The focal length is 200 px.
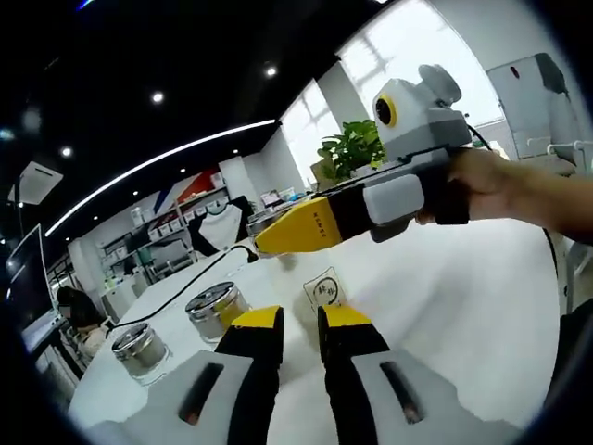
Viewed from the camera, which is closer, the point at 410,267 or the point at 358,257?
the point at 410,267

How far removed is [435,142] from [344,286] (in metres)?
0.195

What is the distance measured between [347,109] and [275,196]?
193.6 cm

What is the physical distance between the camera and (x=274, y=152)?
16.354ft

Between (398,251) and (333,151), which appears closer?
(398,251)

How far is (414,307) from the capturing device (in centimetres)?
14.2

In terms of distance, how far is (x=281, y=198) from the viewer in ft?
11.616

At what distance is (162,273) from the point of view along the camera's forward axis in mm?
3523

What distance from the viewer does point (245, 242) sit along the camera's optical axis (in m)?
0.959

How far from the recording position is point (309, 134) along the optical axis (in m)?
3.606

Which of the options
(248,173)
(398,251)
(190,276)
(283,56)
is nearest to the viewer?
(398,251)

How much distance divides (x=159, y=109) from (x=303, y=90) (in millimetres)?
2574

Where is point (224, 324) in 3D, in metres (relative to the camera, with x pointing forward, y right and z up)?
(0.103, -0.049, -0.065)

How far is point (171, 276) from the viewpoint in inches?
31.83

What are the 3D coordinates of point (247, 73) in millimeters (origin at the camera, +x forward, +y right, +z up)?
(2348, -861, 2314)

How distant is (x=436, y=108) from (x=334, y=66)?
3.157 m

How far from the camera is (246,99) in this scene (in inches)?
121.86

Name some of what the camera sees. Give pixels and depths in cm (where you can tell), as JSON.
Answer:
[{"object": "black cable", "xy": [203, 272]}, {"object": "white table", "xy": [463, 306]}, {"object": "small marked card", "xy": [324, 289], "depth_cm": 13.4}]
